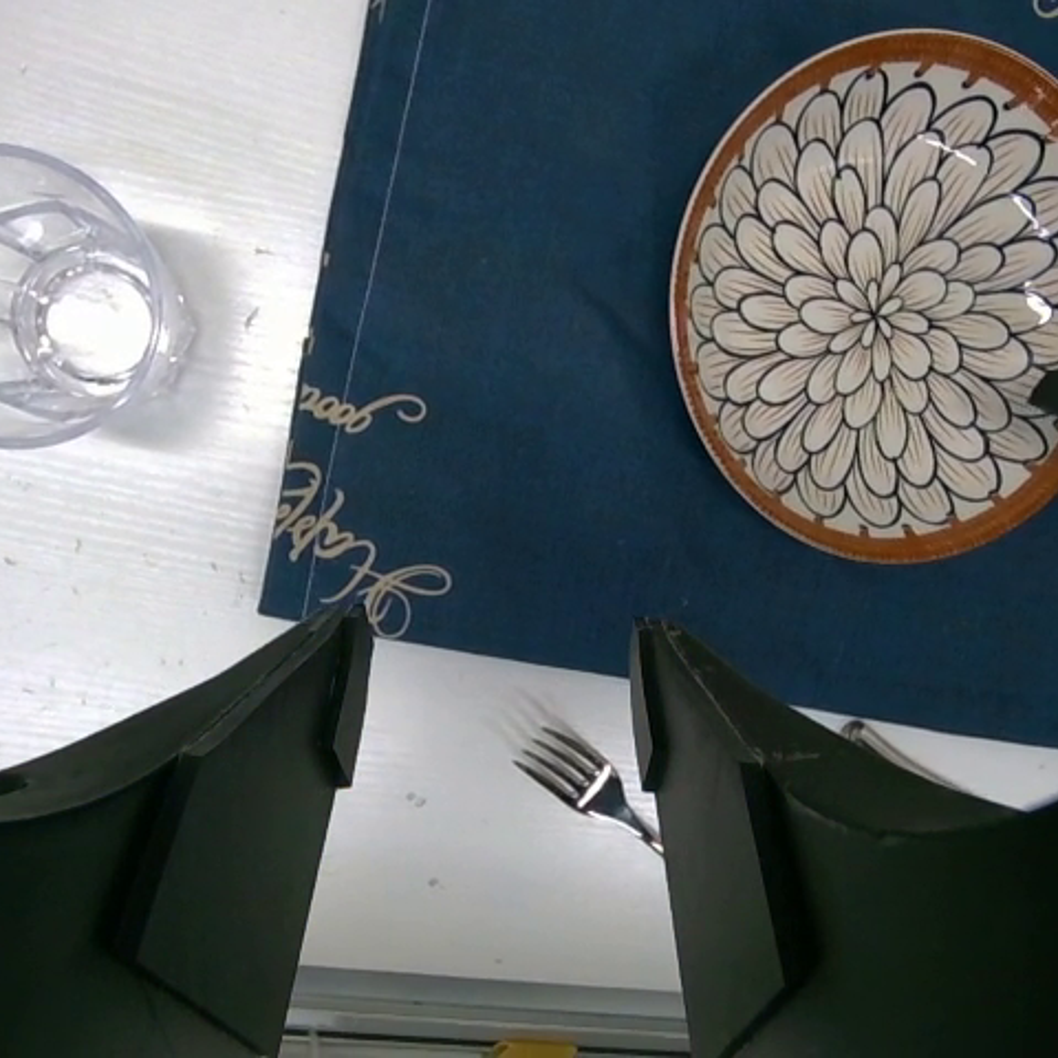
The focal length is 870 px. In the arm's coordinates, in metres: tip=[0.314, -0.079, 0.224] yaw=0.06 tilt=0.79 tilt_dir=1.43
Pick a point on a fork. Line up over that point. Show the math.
Fork: pixel (560, 761)
Spot straight below the gripper: (416, 517)
Gap right in the image ≈ 0.063 m
Gap up in the image ≈ -0.111 m
Image right, in the arm's axes = (cos(yaw), sin(yaw)) = (cos(0.06), sin(0.06)) = (0.998, 0.060)
Image up, in the arm's axes = (-sin(yaw), cos(yaw)) = (-0.060, 0.998)
Move = gap right * image right + gap up * image up = 0.063 * (0.998, 0.060) + (-0.111) * (-0.060, 0.998) = (0.070, -0.107) m
New position = tip + move = (0.314, -0.079) + (0.070, -0.107) = (0.384, -0.186) m
Distance to move = sqrt(0.070^2 + (-0.107)^2) = 0.128 m
Already lined up (within 0.02 m)? 0.128 >= 0.02, so no
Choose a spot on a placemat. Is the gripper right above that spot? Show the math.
Placemat: pixel (501, 474)
Spot straight below the gripper: (416, 517)
Gap right in the image ≈ 0.035 m
Gap up in the image ≈ 0.017 m
Image right, in the arm's axes = (cos(yaw), sin(yaw)) = (cos(0.06), sin(0.06)) = (0.998, 0.060)
Image up, in the arm's axes = (-sin(yaw), cos(yaw)) = (-0.060, 0.998)
Move = gap right * image right + gap up * image up = 0.035 * (0.998, 0.060) + 0.017 * (-0.060, 0.998) = (0.034, 0.019) m
New position = tip + move = (0.314, -0.079) + (0.034, 0.019) = (0.348, -0.060) m
Distance to move = sqrt(0.034^2 + 0.019^2) = 0.039 m
Lined up (within 0.02 m)? 0.039 >= 0.02, so no
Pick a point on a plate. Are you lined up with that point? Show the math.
Plate: pixel (909, 243)
Spot straight below the gripper: (416, 517)
Gap right in the image ≈ 0.209 m
Gap up in the image ≈ 0.118 m
Image right, in the arm's axes = (cos(yaw), sin(yaw)) = (cos(0.06), sin(0.06)) = (0.998, 0.060)
Image up, in the arm's axes = (-sin(yaw), cos(yaw)) = (-0.060, 0.998)
Move = gap right * image right + gap up * image up = 0.209 * (0.998, 0.060) + 0.118 * (-0.060, 0.998) = (0.202, 0.130) m
New position = tip + move = (0.314, -0.079) + (0.202, 0.130) = (0.516, 0.051) m
Distance to move = sqrt(0.202^2 + 0.130^2) = 0.240 m
Lined up (within 0.02 m)? 0.240 >= 0.02, so no
